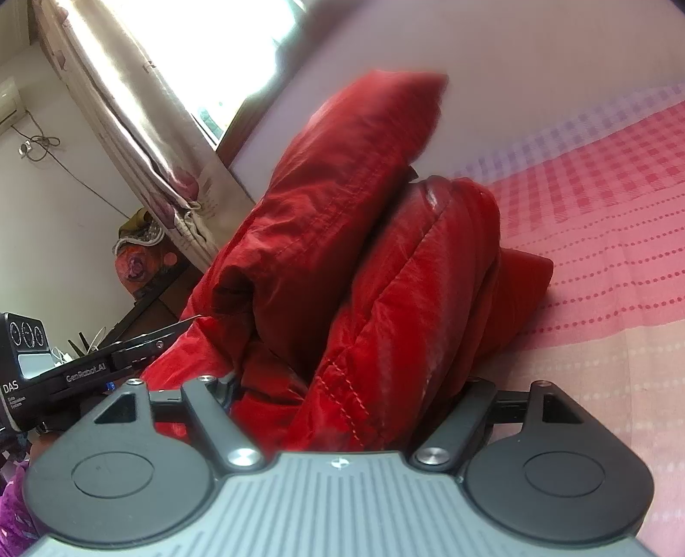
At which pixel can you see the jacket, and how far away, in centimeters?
(343, 238), 9.5 centimeters

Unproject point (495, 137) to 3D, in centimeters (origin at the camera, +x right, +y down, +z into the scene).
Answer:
(22.5, -20.5, 39.6)

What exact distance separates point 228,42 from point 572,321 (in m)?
0.995

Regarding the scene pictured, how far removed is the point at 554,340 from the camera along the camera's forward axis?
155mm

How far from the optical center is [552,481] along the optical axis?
0.040 m

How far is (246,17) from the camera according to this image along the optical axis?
59.3 centimetres

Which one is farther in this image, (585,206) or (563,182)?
(563,182)

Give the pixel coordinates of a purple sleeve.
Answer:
[14, 519]

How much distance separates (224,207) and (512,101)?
2.763ft

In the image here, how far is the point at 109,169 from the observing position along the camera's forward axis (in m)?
1.269

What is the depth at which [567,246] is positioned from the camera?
0.198 meters

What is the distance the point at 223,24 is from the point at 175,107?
0.291 meters

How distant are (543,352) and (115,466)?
0.648 feet

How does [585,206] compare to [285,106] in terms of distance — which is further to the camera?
[285,106]

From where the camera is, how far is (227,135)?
768mm

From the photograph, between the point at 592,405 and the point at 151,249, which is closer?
the point at 592,405

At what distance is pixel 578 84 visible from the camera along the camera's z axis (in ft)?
0.867

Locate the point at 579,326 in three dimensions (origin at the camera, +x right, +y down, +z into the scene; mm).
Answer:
(138, 28, 147)

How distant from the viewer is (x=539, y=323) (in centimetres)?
17.3
